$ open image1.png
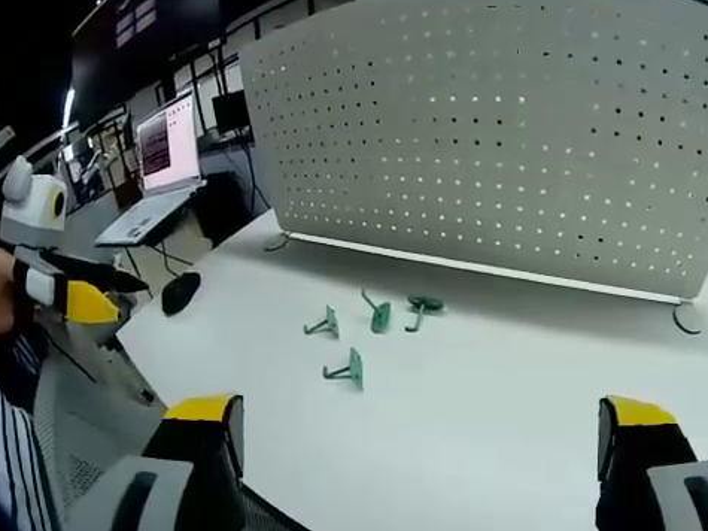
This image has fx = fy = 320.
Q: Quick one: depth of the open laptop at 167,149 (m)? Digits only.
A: 0.731
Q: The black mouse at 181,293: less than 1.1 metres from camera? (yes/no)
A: Yes.
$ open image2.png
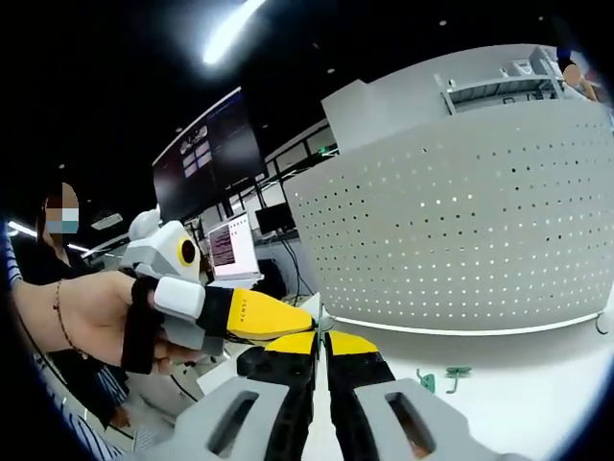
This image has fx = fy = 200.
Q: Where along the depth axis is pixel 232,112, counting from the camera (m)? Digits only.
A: 0.534
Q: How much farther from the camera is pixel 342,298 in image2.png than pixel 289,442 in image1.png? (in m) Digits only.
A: 0.199
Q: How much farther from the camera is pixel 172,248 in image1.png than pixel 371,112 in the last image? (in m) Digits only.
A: 0.406
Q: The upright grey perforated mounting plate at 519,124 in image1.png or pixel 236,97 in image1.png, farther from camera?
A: pixel 236,97 in image1.png
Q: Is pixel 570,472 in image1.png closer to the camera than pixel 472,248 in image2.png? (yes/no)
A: Yes.
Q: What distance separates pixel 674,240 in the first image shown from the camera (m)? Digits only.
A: 0.218
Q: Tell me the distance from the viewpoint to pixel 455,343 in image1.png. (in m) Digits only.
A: 0.321
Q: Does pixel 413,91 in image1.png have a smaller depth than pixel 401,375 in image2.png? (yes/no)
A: No.
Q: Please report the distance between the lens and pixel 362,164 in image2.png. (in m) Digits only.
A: 0.321
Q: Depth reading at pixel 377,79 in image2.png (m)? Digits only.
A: 2.223
